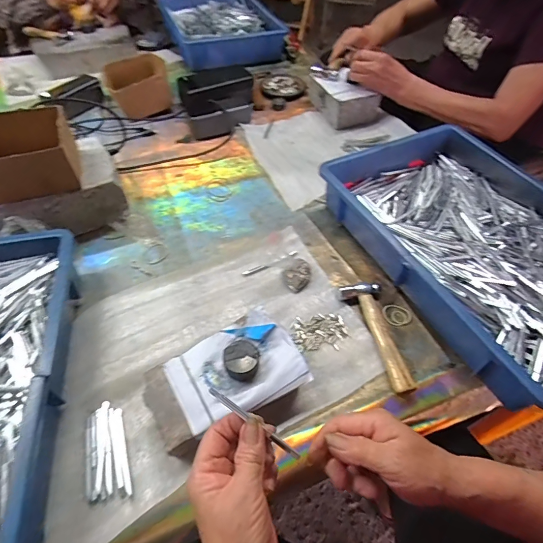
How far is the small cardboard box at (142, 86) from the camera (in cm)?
80.4
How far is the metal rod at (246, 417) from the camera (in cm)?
28.3
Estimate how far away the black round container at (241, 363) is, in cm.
39.1
